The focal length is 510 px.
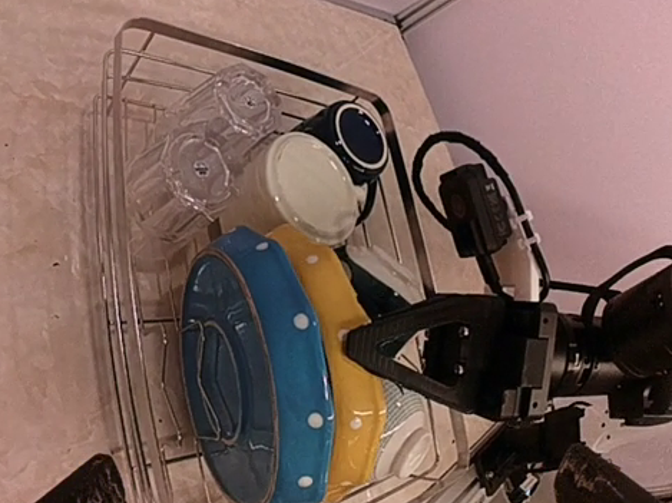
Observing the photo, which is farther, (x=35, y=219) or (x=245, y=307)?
(x=35, y=219)

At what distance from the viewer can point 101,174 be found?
0.395 metres

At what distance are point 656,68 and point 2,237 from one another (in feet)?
2.885

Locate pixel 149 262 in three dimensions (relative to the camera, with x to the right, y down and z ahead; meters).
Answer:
(-0.156, 0.010, 0.406)

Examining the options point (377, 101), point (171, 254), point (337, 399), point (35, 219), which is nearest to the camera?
point (337, 399)

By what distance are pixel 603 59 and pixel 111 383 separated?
0.828 m

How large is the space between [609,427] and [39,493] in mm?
681

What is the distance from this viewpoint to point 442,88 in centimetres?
93.1

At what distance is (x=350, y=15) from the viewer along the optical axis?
769mm

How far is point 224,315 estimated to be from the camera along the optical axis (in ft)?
0.965

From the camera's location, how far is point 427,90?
0.951 m

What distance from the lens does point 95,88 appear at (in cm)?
40.9

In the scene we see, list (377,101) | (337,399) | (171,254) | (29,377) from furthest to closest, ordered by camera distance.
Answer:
(377,101)
(171,254)
(29,377)
(337,399)

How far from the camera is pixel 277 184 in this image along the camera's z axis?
0.385 metres

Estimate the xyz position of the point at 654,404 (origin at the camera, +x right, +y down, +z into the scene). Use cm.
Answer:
(21.4, 10.5, 28.4)

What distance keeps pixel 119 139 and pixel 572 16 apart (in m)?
0.774

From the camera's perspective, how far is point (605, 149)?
0.743 metres

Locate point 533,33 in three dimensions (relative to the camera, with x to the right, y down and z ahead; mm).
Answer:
(350, -382, 791)

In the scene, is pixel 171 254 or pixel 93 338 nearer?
pixel 93 338

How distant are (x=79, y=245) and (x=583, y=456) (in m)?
0.376

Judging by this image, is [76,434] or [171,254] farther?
[171,254]

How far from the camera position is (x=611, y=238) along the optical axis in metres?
0.756

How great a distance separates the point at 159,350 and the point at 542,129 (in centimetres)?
71.7
